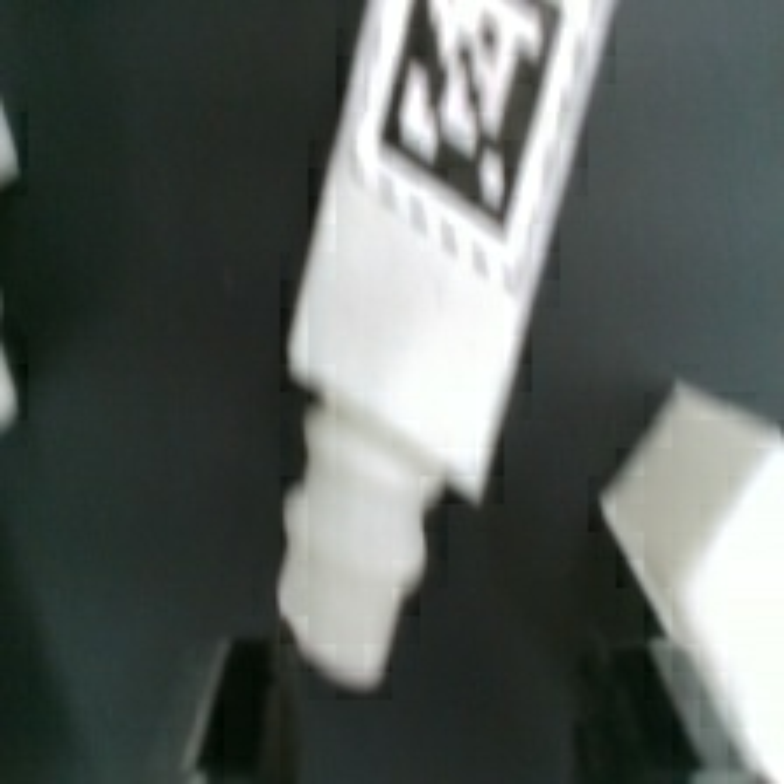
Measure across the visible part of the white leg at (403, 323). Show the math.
Real size ≈ 3.2 cm
Edge pixels: (299, 295), (519, 354)
Size in the image = √((519 − 299)² + (354 − 295)²) = 228 px
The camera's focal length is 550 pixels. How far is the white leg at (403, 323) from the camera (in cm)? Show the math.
Distance from the camera = focal length × real size / size in the image = 550 × 3.2 / 228 = 7.7 cm
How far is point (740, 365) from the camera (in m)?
0.11
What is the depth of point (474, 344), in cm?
8.0
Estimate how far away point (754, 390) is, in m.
0.11
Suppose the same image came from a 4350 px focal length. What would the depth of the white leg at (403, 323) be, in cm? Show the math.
Distance from the camera = focal length × real size / size in the image = 4350 × 3.2 / 228 = 61.1 cm
